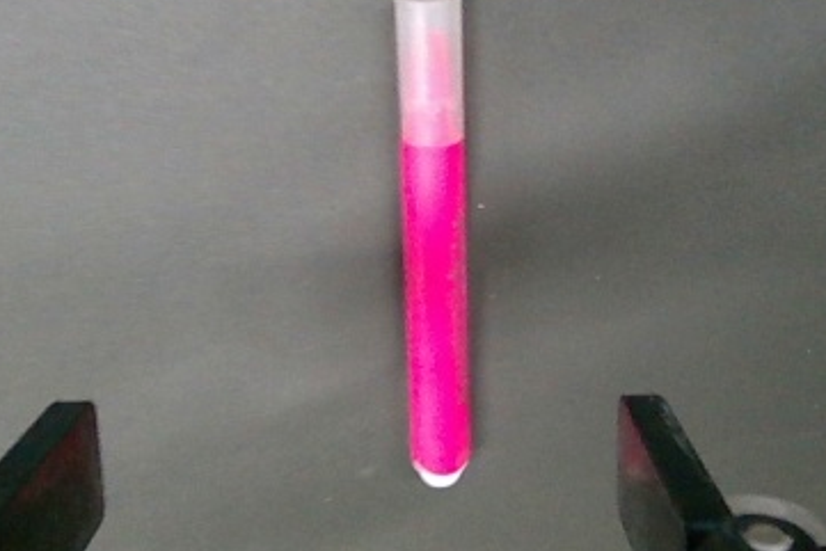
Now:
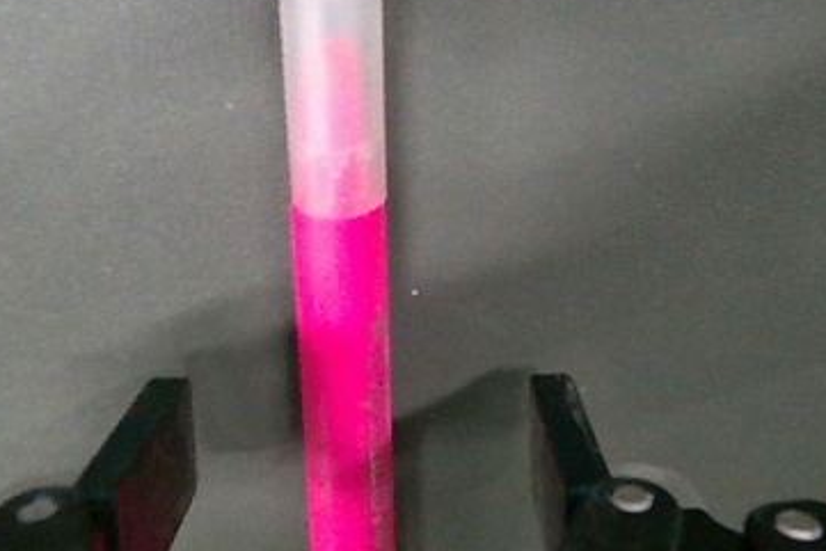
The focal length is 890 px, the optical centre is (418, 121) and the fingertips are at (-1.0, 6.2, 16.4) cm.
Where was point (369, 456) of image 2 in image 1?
[452, 315]
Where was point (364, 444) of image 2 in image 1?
[450, 306]
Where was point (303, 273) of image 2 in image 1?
[408, 185]
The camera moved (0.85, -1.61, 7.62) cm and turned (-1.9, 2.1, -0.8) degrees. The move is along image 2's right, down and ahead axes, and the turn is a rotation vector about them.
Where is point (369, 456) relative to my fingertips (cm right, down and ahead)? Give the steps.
Match in image 1: (452, 315)
Lens distortion: small
Without the rotation = (452, 315) rotated by (1.9, -2.1, 0.8) degrees = (417, 284)
Disparity in y = 284 − 456 = -172 px
Pixels from centre = 284 − 121 = 163 px
Depth = (focal length × move down − pixels from centre × move ahead) ÷ disparity = (890 × (-1.61) − 163 × 7.62) ÷ (-172) = (-1432.9 − 1242.06) ÷ (-172) = -2674.96 ÷ (-172) = 15.6 cm
Right of the camera = (x − centre x) × depth ÷ focal length = (369 − 418) × 15.6 ÷ 890 = -0.9 cm
Down from the camera = (y − centre y) × depth ÷ focal length = (456 − 121) × 15.6 ÷ 890 = 5.9 cm
From the fingertips = (right, down, depth) − fingertips = (-0.9, 5.9, 15.6) − (-1.0, 6.2, 16.4) = (0.1, -0.3, -0.8) cm
If I closed now, would that point be between the fingertips? yes
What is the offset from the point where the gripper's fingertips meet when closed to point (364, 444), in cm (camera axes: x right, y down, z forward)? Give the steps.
Match in image 1: (450, 306)
Lens distortion: small
Without the rotation = (450, 306) rotated by (1.9, -2.1, 0.8) degrees = (415, 276)
Disparity in y = 276 − 444 = -168 px
Pixels from centre = 276 − 121 = 155 px
Depth = (focal length × move down − pixels from centre × move ahead) ÷ disparity = (890 × (-1.61) − 155 × 7.62) ÷ (-168) = (-1432.9 − 1181.1) ÷ (-168) = -2614 ÷ (-168) = 15.6 cm
Right of the camera = (x − centre x) × depth ÷ focal length = (364 − 418) × 15.6 ÷ 890 = -0.9 cm
Down from the camera = (y − centre y) × depth ÷ focal length = (444 − 121) × 15.6 ÷ 890 = 5.7 cm
From the fingertips = (right, down, depth) − fingertips = (-0.9, 5.7, 15.6) − (-1.0, 6.2, 16.4) = (0.1, -0.5, -0.8) cm
If I closed now, would that point be between the fingertips? yes
